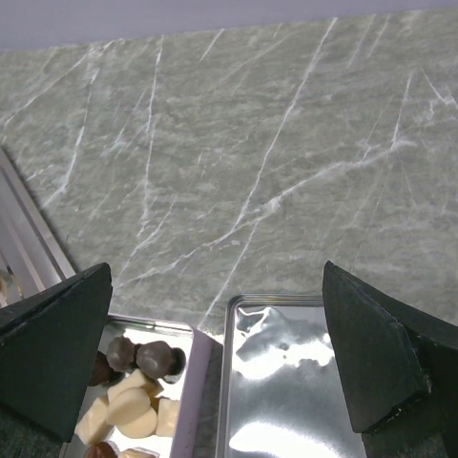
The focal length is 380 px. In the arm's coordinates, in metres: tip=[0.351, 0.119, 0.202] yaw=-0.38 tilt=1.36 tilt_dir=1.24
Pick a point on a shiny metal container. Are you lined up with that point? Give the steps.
Shiny metal container: at (282, 409)
Where the gripper would land if lowered straight down: (284, 351)
Error right in the image ≈ -0.005 m
Error up in the image ≈ -0.044 m
Image right, in the arm's axes = (cos(yaw), sin(yaw)) = (cos(-0.38), sin(-0.38)) = (0.929, -0.371)
Image up, in the arm's axes = (-sin(yaw), cos(yaw)) = (0.371, 0.929)
Move = error right × image right + error up × image up = -0.005 × (0.929, -0.371) + (-0.044) × (0.371, 0.929) = (-0.021, -0.039) m
Target = tip + move = (0.351, 0.119) + (-0.021, -0.039) = (0.330, 0.080) m
Length of the move = √((-0.021)² + (-0.039)²) = 0.044 m
Lined up (within 0.02 m)? 0.044 ≥ 0.02, so no
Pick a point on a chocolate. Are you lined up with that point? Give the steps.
Chocolate: at (121, 348)
Where the gripper would land if lowered straight down: (284, 351)
Error right in the image ≈ -0.137 m
Error up in the image ≈ 0.003 m
Image right, in the arm's axes = (cos(yaw), sin(yaw)) = (cos(-0.38), sin(-0.38)) = (0.929, -0.371)
Image up, in the arm's axes = (-sin(yaw), cos(yaw)) = (0.371, 0.929)
Move = error right × image right + error up × image up = -0.137 × (0.929, -0.371) + 0.003 × (0.371, 0.929) = (-0.126, 0.054) m
Target = tip + move = (0.351, 0.119) + (-0.126, 0.054) = (0.225, 0.173) m
Length of the move = √((-0.126)² + 0.054²) = 0.137 m
Lined up (within 0.02 m)? 0.137 ≥ 0.02, so no
